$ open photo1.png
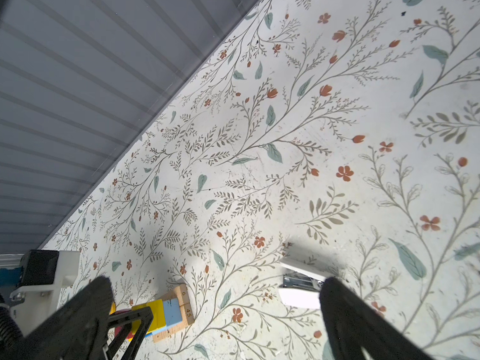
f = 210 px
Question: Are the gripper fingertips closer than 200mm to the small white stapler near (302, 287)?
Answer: yes

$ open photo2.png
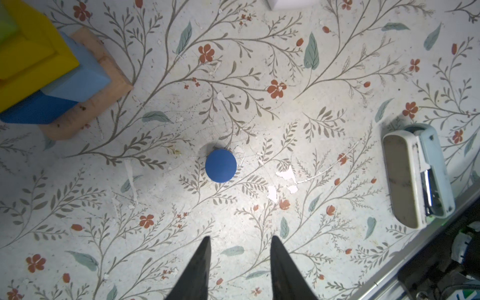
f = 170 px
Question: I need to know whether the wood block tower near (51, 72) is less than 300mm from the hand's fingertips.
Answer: yes

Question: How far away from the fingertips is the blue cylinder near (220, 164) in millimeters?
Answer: 76mm

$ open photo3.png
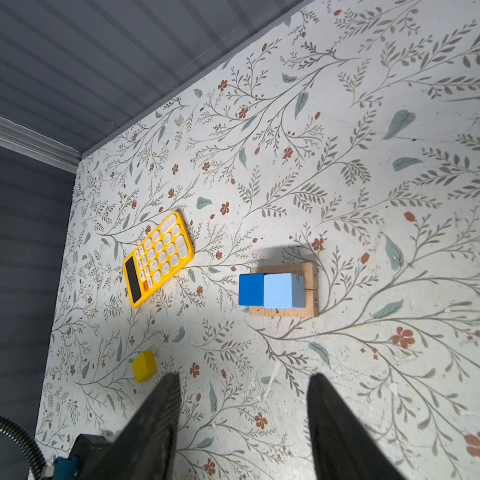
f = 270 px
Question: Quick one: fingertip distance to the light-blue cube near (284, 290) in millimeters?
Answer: 155mm

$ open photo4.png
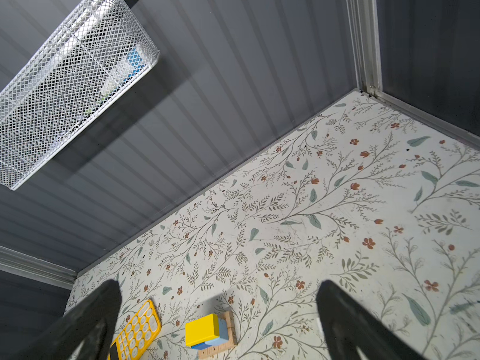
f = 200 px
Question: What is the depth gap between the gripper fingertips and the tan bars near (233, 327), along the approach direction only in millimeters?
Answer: 149mm

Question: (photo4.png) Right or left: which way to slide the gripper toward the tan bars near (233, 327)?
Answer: right

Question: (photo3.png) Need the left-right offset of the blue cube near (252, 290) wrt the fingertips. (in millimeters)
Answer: right: 10mm

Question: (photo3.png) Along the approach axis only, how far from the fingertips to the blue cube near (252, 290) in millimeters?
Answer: 153mm

